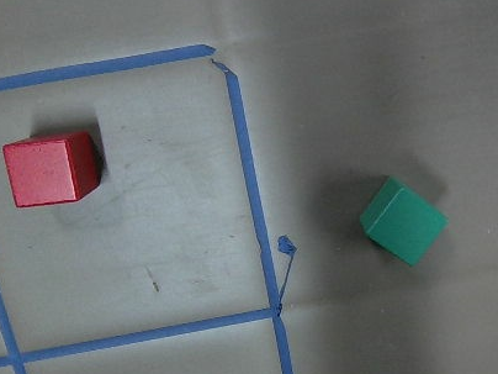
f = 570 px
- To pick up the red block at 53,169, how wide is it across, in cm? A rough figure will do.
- 7 centimetres
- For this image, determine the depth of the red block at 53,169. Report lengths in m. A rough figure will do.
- 0.43 metres
